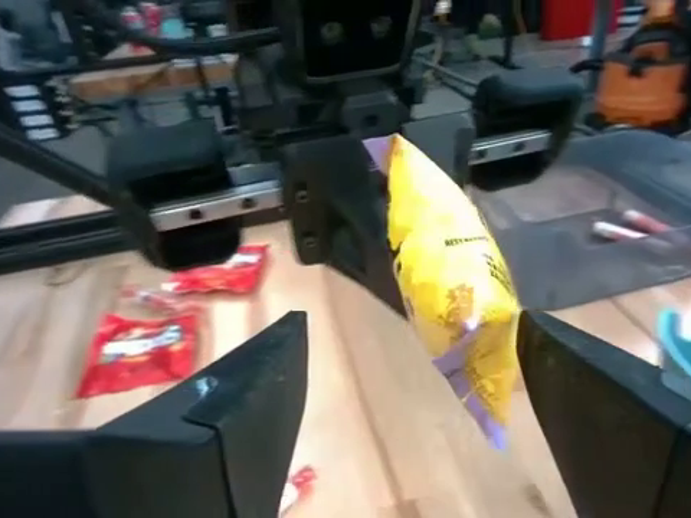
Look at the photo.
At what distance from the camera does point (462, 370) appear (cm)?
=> The depth is 10.0 centimetres.
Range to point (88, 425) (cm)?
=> The depth is 32.6 centimetres.
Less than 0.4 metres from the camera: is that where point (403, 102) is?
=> Yes.
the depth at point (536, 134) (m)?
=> About 0.200 metres from the camera.
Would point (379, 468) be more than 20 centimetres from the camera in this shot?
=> Yes.
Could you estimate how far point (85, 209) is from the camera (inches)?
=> Close to 24.4 inches.
